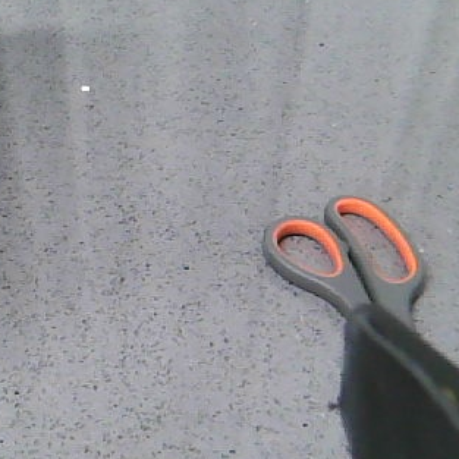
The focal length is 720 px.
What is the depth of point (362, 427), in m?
0.09
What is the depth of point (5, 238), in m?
0.40
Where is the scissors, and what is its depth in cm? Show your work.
Location: (355, 282)
Edge pixels: (290, 217), (419, 296)
Apparent size = √((419 - 290)² + (296 - 217)²) = 151 px
True size ≈ 7.7 cm
Distance from the camera = focal length × true size / apparent size = 720 × 7.7 / 151 = 36.7 cm
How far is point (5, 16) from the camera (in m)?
0.60
